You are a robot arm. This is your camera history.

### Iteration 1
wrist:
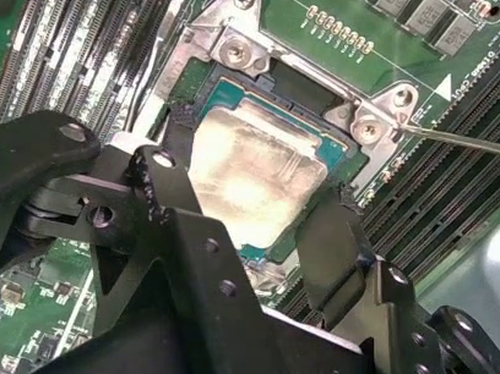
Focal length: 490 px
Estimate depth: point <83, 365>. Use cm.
6.0 cm

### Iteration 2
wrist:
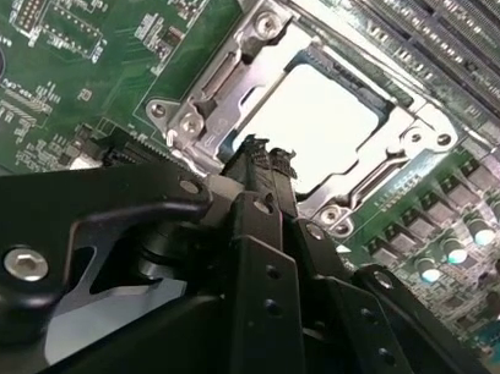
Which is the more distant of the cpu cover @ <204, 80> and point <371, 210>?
point <371, 210>
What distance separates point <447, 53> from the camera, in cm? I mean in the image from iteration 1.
13.7 cm
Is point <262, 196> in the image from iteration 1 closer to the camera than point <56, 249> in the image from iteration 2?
no
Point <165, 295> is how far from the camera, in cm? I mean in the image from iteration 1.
8.6 cm
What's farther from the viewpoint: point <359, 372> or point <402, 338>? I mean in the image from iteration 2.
point <402, 338>
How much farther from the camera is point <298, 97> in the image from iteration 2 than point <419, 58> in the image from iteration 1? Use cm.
3.0 cm
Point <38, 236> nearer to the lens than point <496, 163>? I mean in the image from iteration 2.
yes
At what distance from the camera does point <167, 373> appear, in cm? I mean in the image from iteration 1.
6.6 cm
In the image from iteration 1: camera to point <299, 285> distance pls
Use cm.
18.6 cm
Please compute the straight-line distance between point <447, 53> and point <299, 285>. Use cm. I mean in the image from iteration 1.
9.6 cm
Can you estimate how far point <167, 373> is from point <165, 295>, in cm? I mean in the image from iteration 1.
2.1 cm
